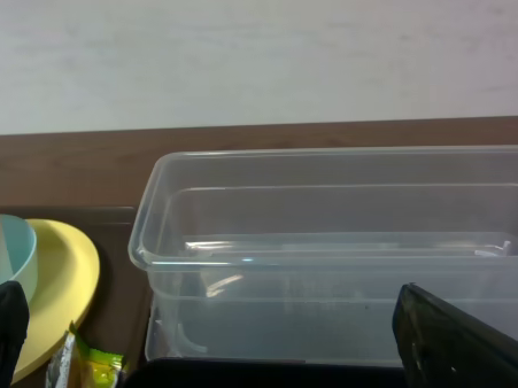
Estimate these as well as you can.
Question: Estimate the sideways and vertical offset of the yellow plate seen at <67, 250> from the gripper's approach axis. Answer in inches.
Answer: Left 5.2 in, then down 5.3 in.

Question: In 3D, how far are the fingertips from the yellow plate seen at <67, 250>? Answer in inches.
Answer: 11.3 in.

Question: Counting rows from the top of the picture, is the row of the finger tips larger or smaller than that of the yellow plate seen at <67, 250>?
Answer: Larger.

